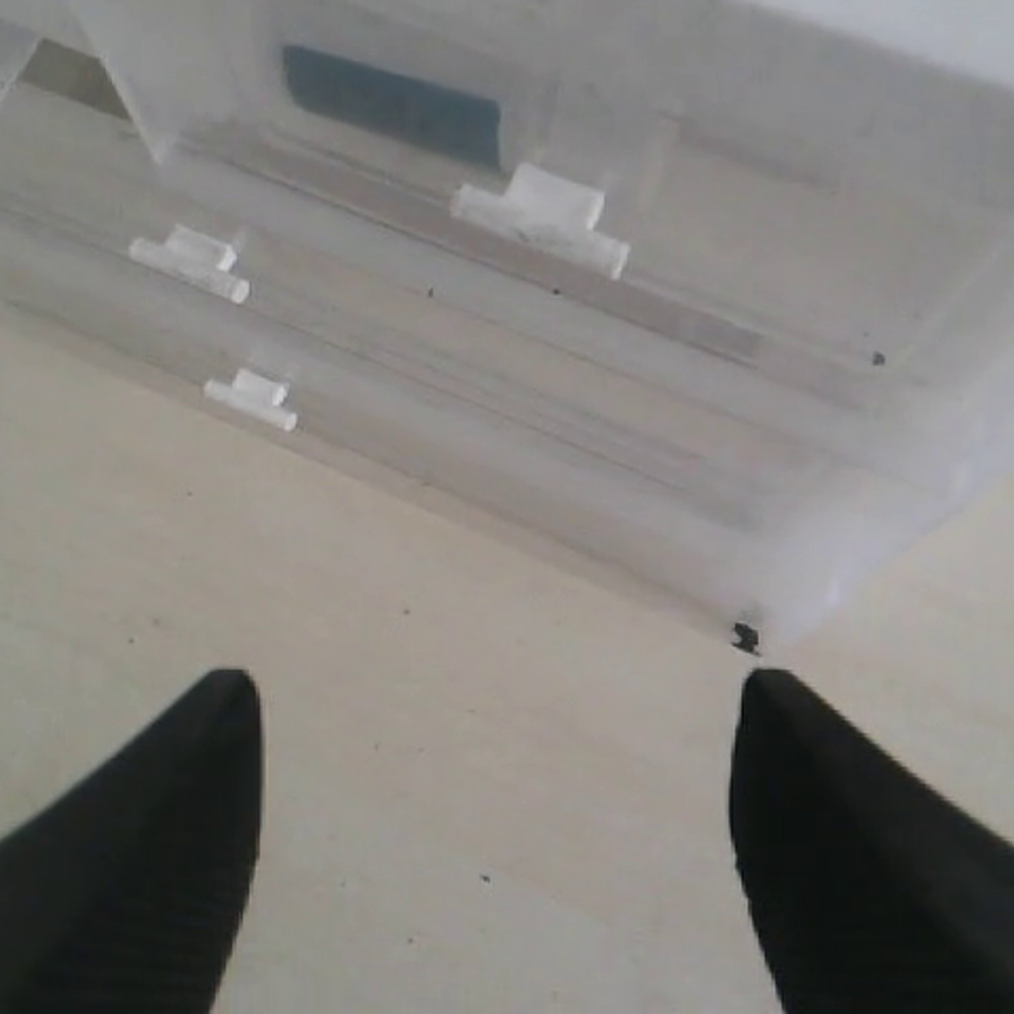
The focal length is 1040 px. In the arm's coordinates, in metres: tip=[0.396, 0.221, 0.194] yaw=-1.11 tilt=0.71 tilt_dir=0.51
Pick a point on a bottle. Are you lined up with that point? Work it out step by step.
Bottle: at (387, 96)
Going straight down, the gripper lands at: (515, 802)
Offset right in the picture ≈ -0.020 m
Offset up in the picture ≈ 0.102 m
Picture right, in the arm's axes = (cos(yaw), sin(yaw)) = (cos(-1.11), sin(-1.11)) = (0.445, -0.896)
Picture up, in the arm's axes = (-sin(yaw), cos(yaw)) = (0.896, 0.445)
Move = offset right · picture right + offset up · picture up = -0.020 · (0.445, -0.896) + 0.102 · (0.896, 0.445) = (0.082, 0.063) m
New position = tip + move = (0.396, 0.221) + (0.082, 0.063) = (0.478, 0.284) m
Length of the move = √(0.082² + 0.063²) = 0.103 m
Lined up (within 0.02 m)? 0.103 ≥ 0.02, so no
